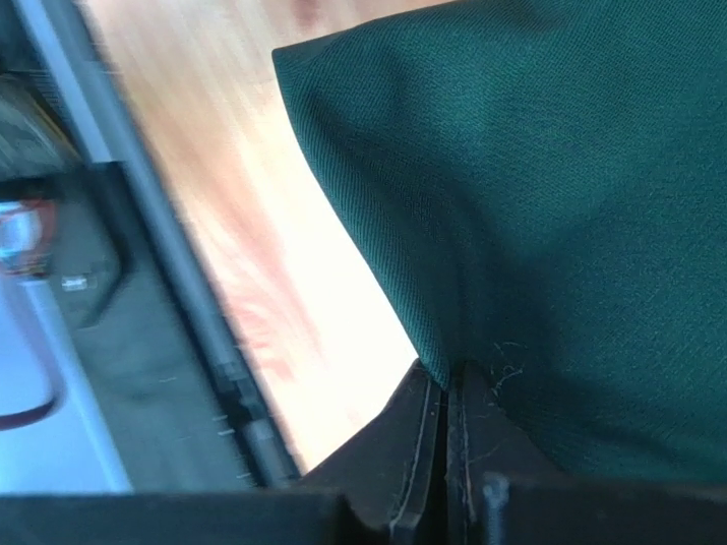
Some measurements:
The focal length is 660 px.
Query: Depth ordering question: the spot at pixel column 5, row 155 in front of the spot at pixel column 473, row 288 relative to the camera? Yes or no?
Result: Yes.
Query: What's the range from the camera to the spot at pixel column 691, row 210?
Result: About 127mm.
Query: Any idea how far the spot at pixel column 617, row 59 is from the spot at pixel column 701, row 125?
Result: About 21mm.
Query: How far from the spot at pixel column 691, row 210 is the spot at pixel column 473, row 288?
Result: About 49mm.
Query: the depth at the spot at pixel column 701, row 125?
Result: About 124mm.
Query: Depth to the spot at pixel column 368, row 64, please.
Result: About 136mm.
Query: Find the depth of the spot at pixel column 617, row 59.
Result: About 129mm.
